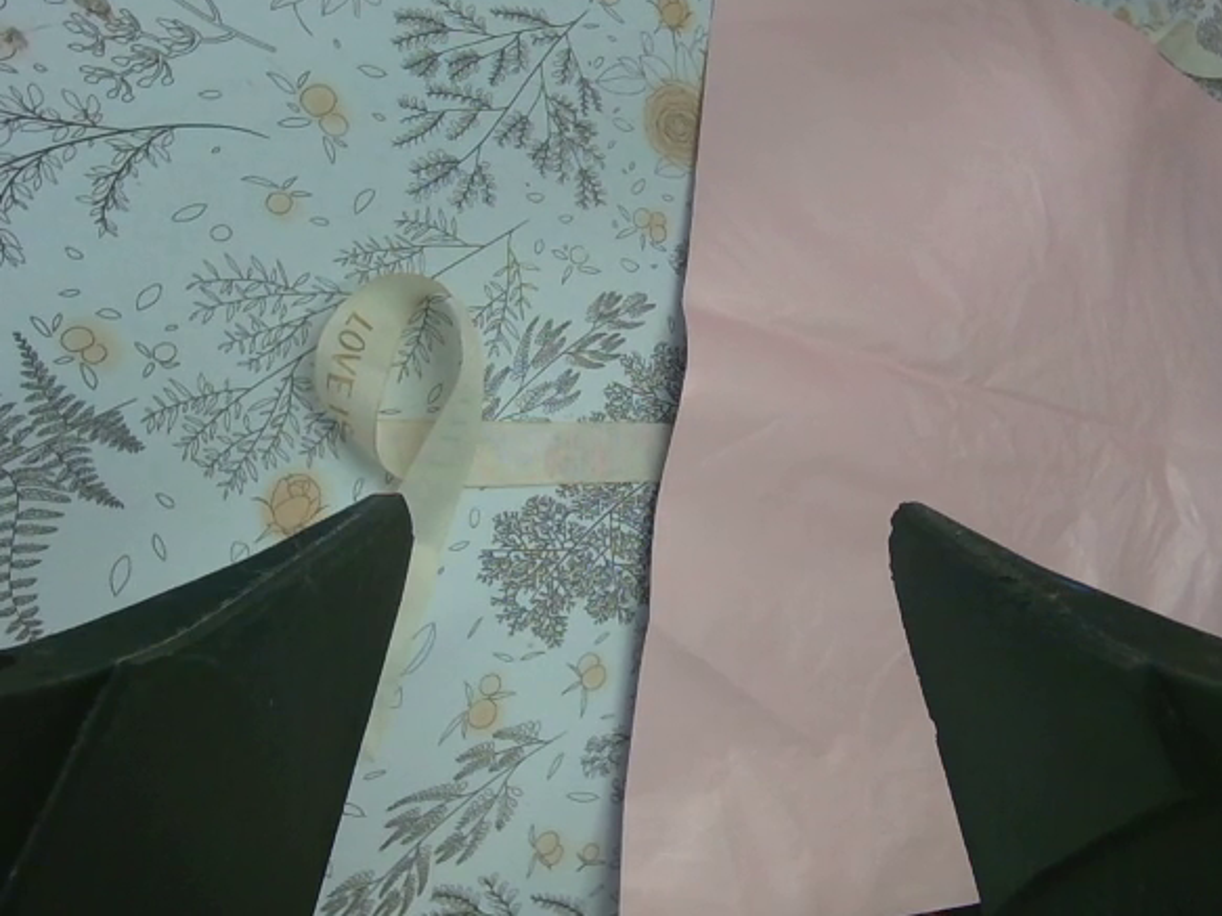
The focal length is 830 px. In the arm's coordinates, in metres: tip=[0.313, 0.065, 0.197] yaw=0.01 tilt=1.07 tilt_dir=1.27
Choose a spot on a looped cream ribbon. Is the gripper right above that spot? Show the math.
Looped cream ribbon: at (445, 453)
Where the gripper would land: (415, 512)
Error right in the picture ~ 0.006 m
Error up in the picture ~ 0.021 m
Picture right, in the arm's axes = (cos(yaw), sin(yaw)) = (cos(0.01), sin(0.01)) = (1.000, 0.010)
Picture up, in the arm's axes = (-sin(yaw), cos(yaw)) = (-0.010, 1.000)
Move = error right * picture right + error up * picture up = 0.006 * (1.000, 0.010) + 0.021 * (-0.010, 1.000) = (0.006, 0.021) m
Goal = tip + move = (0.313, 0.065) + (0.006, 0.021) = (0.319, 0.086) m
Distance to move = sqrt(0.006**2 + 0.021**2) = 0.022 m
Lined up (within 0.02 m)? 0.022 >= 0.02, so no
